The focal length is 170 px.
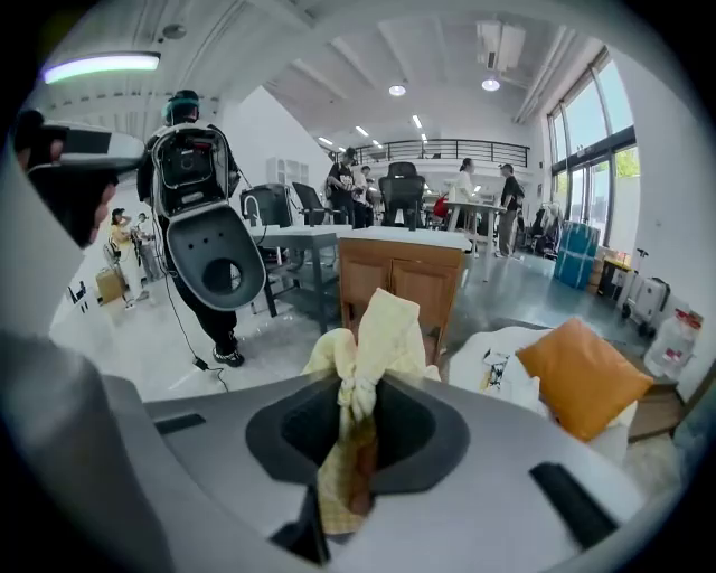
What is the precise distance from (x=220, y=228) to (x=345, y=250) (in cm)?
58.8

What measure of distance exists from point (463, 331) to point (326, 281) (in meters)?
1.01

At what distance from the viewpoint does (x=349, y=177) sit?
2320 mm

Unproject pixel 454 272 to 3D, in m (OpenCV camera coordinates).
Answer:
(0.361, -0.050, 0.603)

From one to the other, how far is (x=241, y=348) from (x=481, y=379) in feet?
5.26

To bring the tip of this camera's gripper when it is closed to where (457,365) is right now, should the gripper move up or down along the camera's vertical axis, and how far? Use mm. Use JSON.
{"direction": "down", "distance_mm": 348}

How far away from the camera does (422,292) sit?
703 mm

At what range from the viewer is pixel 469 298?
124.4cm

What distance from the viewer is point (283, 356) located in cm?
108.8

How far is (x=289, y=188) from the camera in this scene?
82.32 inches

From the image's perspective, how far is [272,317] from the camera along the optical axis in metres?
1.54

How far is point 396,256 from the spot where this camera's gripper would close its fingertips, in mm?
651

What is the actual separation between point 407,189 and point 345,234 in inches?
49.84

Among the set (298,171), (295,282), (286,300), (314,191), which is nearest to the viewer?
(286,300)

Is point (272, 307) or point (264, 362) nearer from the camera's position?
point (264, 362)

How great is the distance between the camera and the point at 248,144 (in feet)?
7.17

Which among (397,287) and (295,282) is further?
(295,282)

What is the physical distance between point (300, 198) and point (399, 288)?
161.6 centimetres

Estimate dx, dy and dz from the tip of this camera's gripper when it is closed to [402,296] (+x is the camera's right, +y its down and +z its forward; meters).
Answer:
(0.194, -0.004, 0.653)

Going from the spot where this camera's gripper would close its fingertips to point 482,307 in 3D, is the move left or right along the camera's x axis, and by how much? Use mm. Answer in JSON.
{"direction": "right", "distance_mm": 916}

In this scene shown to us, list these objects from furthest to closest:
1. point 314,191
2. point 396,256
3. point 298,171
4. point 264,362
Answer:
point 298,171
point 314,191
point 264,362
point 396,256

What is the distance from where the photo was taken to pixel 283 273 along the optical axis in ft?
4.45

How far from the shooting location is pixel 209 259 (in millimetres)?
574

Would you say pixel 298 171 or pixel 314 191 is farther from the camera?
pixel 298 171

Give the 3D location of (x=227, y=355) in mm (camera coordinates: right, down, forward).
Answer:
(-991, 518, 1001)

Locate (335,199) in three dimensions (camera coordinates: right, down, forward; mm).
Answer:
(-396, -1287, 2352)

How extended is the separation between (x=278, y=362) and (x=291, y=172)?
380.7 centimetres
